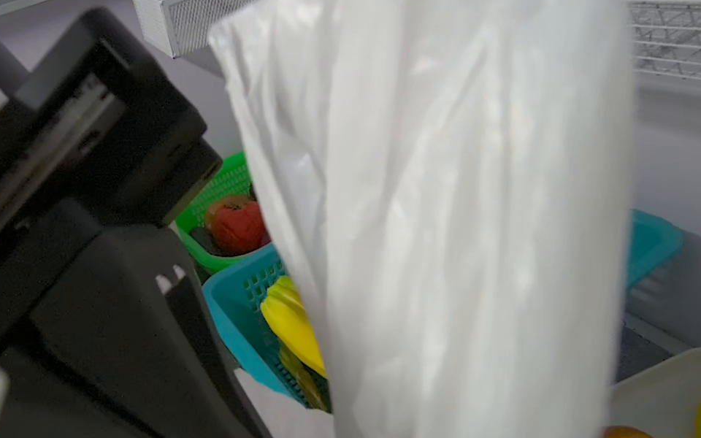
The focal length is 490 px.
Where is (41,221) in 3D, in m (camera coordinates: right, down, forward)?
(-0.055, 0.000, 0.079)

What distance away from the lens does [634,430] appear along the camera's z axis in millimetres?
390

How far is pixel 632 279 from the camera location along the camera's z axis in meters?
0.425

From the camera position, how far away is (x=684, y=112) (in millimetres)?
470

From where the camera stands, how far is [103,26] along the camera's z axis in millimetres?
82

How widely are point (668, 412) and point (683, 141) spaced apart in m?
0.205

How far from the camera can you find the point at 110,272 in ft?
0.269

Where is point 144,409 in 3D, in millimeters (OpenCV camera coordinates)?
(-41, 36, 89)

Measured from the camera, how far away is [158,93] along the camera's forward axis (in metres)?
0.095

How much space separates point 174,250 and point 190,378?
42 mm

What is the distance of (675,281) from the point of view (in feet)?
1.700

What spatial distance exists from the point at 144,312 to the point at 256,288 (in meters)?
0.438

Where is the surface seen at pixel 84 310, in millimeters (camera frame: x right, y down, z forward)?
(-49, 16, 81)

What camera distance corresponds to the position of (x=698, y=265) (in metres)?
0.498

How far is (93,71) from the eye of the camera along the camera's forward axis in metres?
0.085
